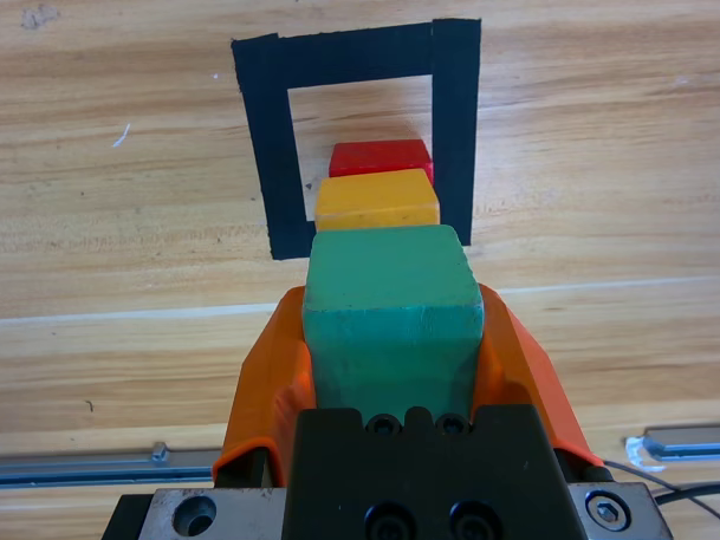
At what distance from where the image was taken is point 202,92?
0.202 metres

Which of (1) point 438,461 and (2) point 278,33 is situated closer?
(1) point 438,461

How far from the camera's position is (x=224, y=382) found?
0.934 feet

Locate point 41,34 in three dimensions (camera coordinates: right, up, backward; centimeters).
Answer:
(-13.2, 9.8, -19.1)

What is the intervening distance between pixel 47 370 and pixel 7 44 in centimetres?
18.5

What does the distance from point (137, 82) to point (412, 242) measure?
0.500ft

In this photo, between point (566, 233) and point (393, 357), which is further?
point (566, 233)

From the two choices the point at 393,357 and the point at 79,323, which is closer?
the point at 393,357

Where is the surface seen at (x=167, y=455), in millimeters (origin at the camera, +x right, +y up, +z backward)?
(-131, -126, -311)

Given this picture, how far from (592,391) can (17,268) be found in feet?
1.113

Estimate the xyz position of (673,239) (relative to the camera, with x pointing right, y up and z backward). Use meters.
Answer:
(0.159, 0.016, -0.234)

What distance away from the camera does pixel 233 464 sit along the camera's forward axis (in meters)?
0.084

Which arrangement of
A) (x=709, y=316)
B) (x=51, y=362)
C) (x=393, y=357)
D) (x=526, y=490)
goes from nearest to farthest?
1. (x=526, y=490)
2. (x=393, y=357)
3. (x=709, y=316)
4. (x=51, y=362)

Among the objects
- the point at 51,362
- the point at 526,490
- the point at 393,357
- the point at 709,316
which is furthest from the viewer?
the point at 51,362

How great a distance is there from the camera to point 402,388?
113mm

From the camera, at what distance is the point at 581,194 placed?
22.3 centimetres

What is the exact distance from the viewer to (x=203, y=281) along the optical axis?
0.818ft

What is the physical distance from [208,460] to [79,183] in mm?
192

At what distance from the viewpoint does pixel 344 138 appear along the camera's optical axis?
211 millimetres

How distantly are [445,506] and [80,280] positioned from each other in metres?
0.249

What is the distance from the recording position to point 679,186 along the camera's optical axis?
220mm

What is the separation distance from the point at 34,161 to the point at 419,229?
195 millimetres

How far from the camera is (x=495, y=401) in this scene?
102mm
